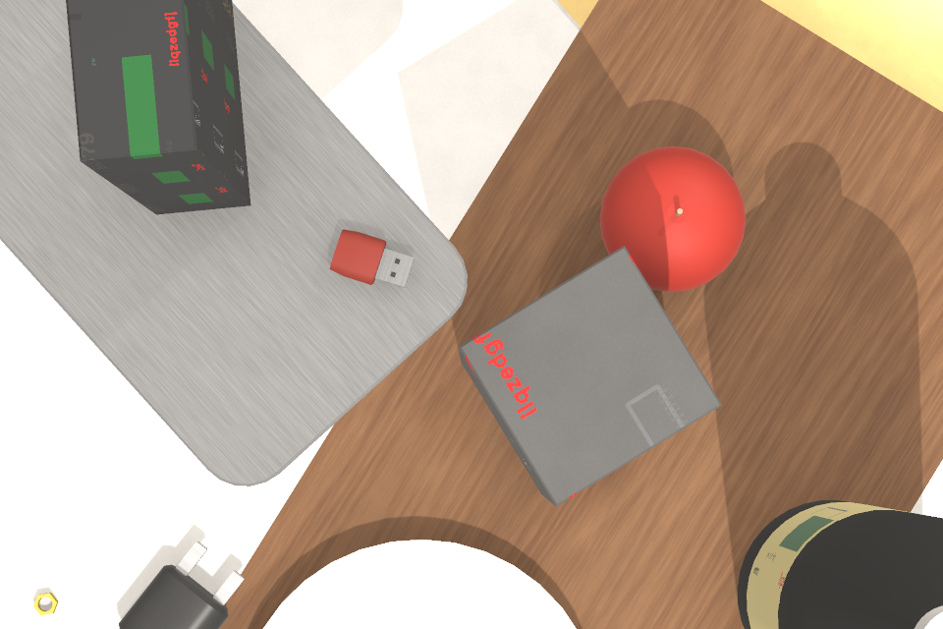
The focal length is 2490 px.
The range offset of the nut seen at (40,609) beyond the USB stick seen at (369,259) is 21.9 centimetres.
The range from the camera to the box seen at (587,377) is 95.8 centimetres.
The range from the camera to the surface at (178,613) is 114.0 centimetres.
